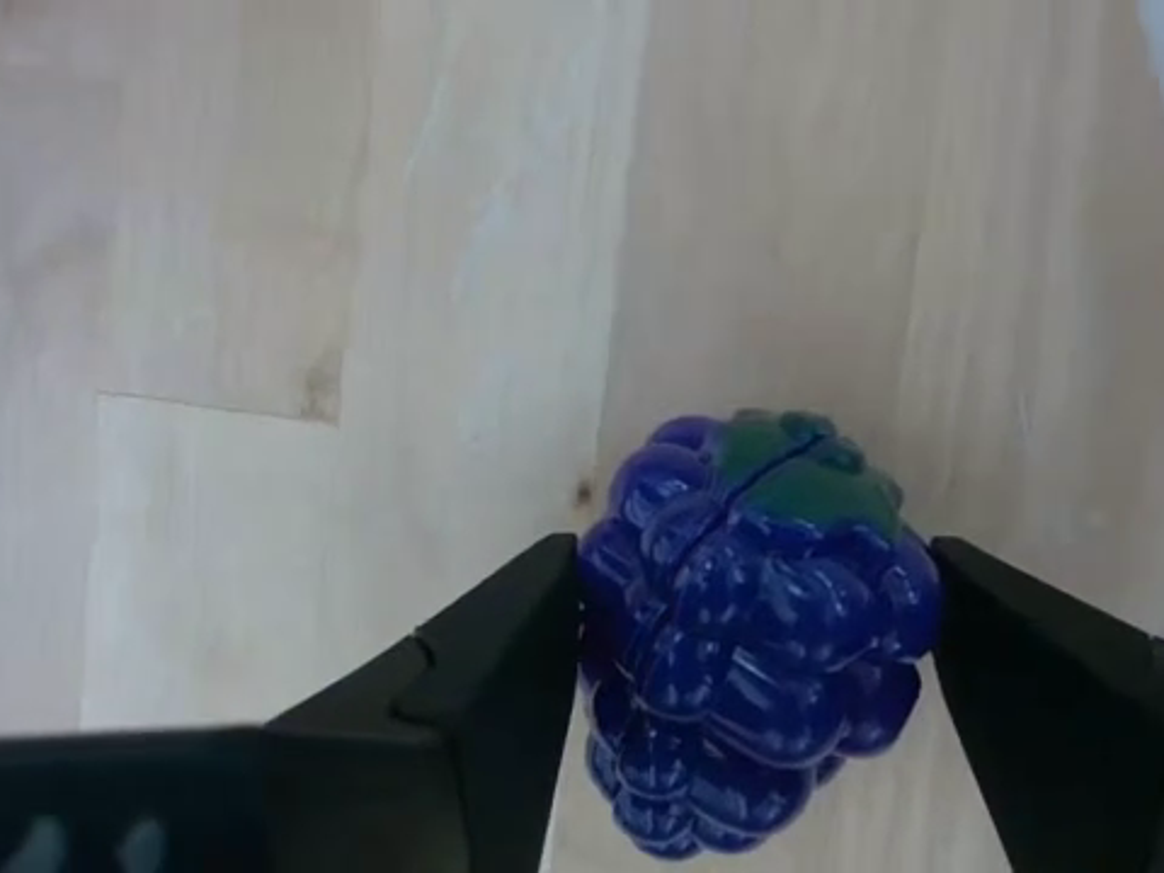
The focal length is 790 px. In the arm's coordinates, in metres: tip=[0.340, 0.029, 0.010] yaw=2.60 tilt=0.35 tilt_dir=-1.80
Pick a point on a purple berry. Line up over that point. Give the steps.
Purple berry: at (748, 636)
Where the gripper would land: (767, 579)
Offset right in the picture ≈ -0.001 m
Offset up in the picture ≈ -0.002 m
Picture right, in the arm's axes = (cos(yaw), sin(yaw)) = (cos(2.60), sin(2.60)) = (-0.857, 0.516)
Picture up, in the arm's axes = (-sin(yaw), cos(yaw)) = (-0.516, -0.857)
Move = offset right · picture right + offset up · picture up = -0.001 · (-0.857, 0.516) + (-0.002) · (-0.516, -0.857) = (0.002, 0.001) m
New position = tip + move = (0.340, 0.029) + (0.002, 0.001) = (0.342, 0.030) m
Distance to move = √(0.002² + 0.001²) = 0.002 m
Lined up before the move (within 0.02 m)? 0.002 < 0.02, so yes
